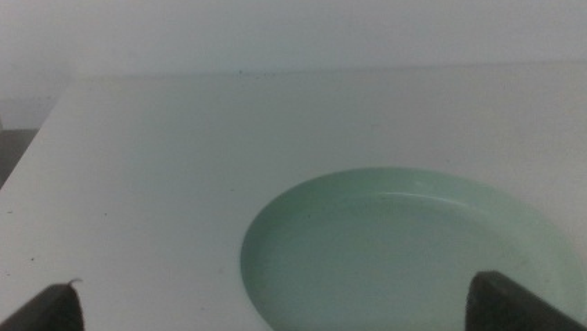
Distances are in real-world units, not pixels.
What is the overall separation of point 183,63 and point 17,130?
18.2 centimetres

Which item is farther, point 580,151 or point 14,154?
point 14,154

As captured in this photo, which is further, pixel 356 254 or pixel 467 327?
pixel 356 254

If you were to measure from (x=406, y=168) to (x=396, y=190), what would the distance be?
1.7cm

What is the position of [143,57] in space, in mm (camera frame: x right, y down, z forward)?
(-149, -107, 613)

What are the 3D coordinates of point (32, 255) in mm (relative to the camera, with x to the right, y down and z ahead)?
(-167, 58, 394)

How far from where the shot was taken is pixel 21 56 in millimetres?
606

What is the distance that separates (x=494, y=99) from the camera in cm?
57.5

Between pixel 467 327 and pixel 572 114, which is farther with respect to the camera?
pixel 572 114

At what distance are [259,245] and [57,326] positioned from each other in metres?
0.30

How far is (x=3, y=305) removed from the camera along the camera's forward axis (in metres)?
0.36

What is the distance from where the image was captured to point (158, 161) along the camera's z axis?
0.49 m

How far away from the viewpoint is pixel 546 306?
104 millimetres

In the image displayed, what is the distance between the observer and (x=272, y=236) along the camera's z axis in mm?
406

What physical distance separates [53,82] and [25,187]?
0.20 m

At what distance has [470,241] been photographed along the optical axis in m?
0.40

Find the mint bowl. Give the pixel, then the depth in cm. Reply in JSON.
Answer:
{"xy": [413, 276], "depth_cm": 37.5}

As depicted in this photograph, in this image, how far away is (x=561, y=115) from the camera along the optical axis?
1.795ft
